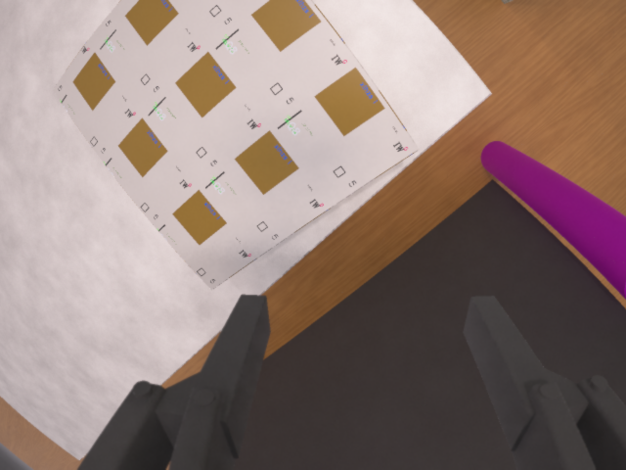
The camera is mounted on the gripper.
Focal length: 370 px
the box at pixel (230, 121) observed depth - 9.9 inches
closer: the point at (441, 393) or the point at (500, 230) - the point at (441, 393)
range to the point at (102, 245) - 15.5 inches
the point at (377, 309) camera depth - 35.8 inches
viewer distance to the point at (117, 202) - 14.5 inches
